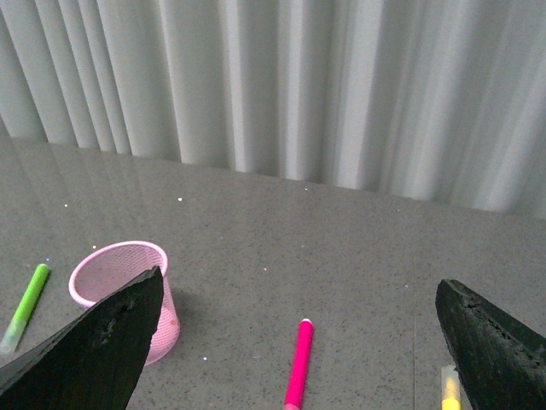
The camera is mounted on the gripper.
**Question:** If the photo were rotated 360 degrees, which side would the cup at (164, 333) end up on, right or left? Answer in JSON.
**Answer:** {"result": "left"}

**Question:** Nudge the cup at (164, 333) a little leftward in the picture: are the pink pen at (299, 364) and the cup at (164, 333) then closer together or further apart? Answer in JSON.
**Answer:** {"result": "further apart"}

